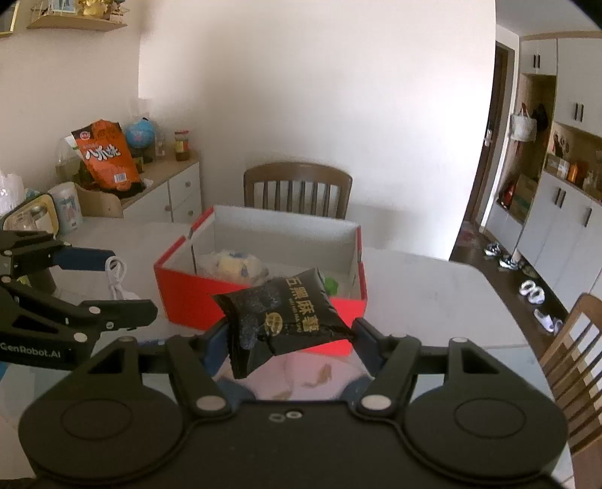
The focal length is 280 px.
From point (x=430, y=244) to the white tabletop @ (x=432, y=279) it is 88cm.
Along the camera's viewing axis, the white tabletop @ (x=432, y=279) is 55cm out.
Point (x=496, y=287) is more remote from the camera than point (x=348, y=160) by 70cm.
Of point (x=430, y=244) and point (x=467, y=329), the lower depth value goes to point (x=467, y=329).
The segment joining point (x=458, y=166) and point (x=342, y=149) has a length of 56cm.
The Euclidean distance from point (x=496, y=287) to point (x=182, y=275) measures 236cm.
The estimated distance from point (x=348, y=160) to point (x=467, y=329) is 91cm.
